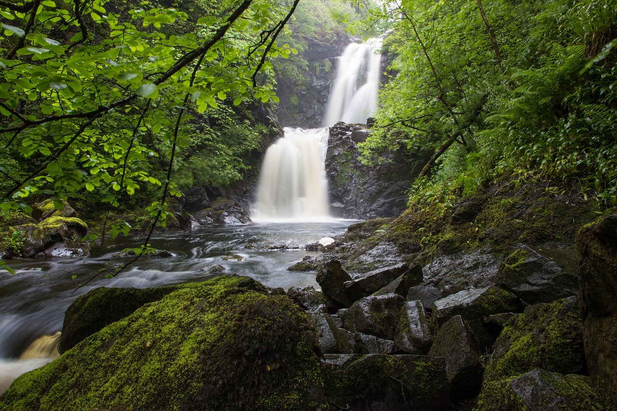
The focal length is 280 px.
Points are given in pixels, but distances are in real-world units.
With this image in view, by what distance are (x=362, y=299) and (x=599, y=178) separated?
321 cm

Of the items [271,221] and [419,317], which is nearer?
[419,317]

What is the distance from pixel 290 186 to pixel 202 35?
49.5 feet

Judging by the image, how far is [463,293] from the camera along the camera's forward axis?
3.23 metres

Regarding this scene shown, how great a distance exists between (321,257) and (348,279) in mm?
3756

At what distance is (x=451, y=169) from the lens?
7.87 meters

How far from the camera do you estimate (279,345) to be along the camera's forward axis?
5.36 ft

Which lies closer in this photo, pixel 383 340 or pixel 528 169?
pixel 383 340

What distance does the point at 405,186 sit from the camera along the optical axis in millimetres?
20062

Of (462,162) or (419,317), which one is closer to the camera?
(419,317)

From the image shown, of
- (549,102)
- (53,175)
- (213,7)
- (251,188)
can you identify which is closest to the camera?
(53,175)

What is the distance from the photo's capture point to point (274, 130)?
26453mm

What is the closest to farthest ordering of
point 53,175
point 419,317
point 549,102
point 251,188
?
1. point 53,175
2. point 419,317
3. point 549,102
4. point 251,188

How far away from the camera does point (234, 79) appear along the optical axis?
6.47 feet

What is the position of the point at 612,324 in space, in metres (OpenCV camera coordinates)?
(1.74, 0.68, 1.59)

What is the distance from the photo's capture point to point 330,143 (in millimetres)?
24859

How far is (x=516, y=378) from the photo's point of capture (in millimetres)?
1689

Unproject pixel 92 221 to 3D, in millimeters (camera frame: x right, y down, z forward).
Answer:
(-10026, 738, 12859)

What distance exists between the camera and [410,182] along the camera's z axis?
19.8m

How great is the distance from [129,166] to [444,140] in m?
9.10

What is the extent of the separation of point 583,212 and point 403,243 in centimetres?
295

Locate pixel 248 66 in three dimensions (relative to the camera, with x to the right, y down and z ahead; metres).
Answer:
(-0.45, -1.06, 2.12)

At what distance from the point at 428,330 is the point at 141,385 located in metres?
2.51
